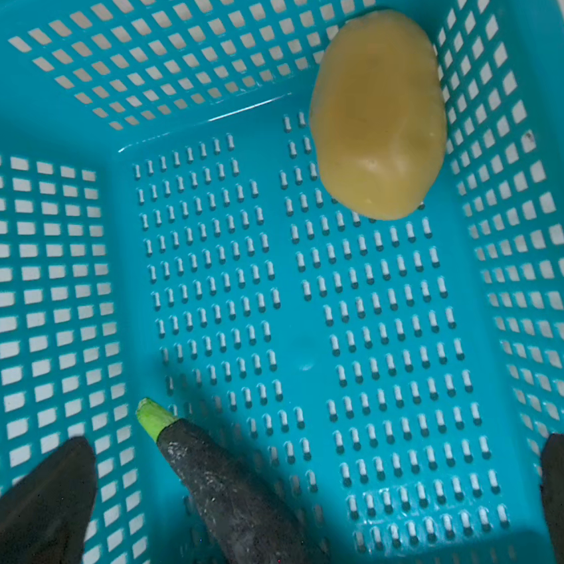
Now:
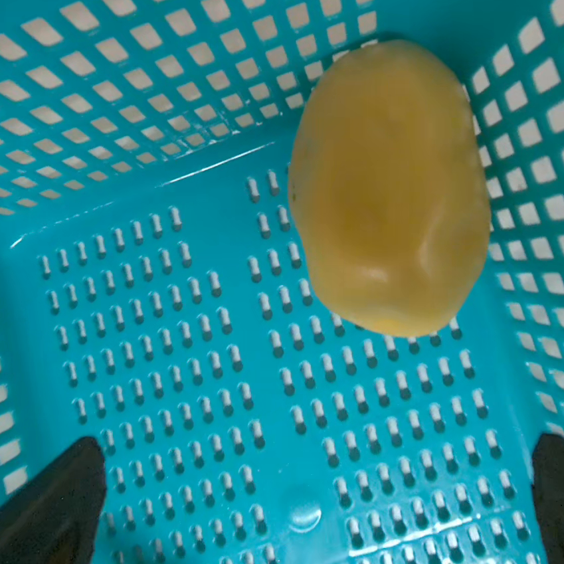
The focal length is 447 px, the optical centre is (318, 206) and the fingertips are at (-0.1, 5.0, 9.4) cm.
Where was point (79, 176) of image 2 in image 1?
[168, 101]
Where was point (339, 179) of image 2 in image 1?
[341, 98]
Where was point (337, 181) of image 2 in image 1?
[339, 99]
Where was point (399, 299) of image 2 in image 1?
[379, 185]
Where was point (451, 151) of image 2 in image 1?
[415, 77]
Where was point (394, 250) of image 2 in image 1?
[375, 145]
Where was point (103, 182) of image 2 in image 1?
[182, 110]
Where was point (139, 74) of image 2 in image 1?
[217, 23]
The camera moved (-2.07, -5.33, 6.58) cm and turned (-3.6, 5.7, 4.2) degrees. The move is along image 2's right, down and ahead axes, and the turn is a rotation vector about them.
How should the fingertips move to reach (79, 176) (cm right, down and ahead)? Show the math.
Match in image 1: (168, 101)
Lens distortion: small, but non-square pixels can throw off triangulation
Estimated depth ≈ 17.6 cm
Right of the camera = (x - centre x) · depth / focal length = (79 - 318) · 17.6 / 447 = -9.4 cm
Down from the camera = (y - centre y) · depth / focal length = (176 - 206) · 17.6 / 447 = -1.2 cm
Offset = (right, down, depth) - fingertips = (-9.4, -1.2, 17.6) - (-0.1, 5.0, 9.4) = (-9.3, -6.2, 8.2) cm
If I closed now, would that point be between the fingertips? no
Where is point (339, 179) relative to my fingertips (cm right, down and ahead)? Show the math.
Match in image 1: (341, 98)
Lens distortion: small
With the camera's turn undone = (341, 98) rotated by (3.6, -5.7, -4.2) degrees = (287, 68)
Disparity in y = 68 - 179 = -111 px
Pixels from centre = 68 - 206 = -138 px
Depth = (focal length · move down - pixels from centre · move ahead) / disparity = (447 · (-5.33) - (-138) · 6.58) / (-111) = (-2382.51 - (-908.04)) / (-111) = -1474.47 / (-111) = 13.3 cm
Right of the camera = (x - centre x) · depth / focal length = (339 - 318) · 13.3 / 447 = 0.6 cm
Down from the camera = (y - centre y) · depth / focal length = (179 - 206) · 13.3 / 447 = -0.8 cm
Offset = (right, down, depth) - fingertips = (0.6, -0.8, 13.3) - (-0.1, 5.0, 9.4) = (0.7, -5.8, 3.9) cm
If I closed now, would that point be between the fingertips? no
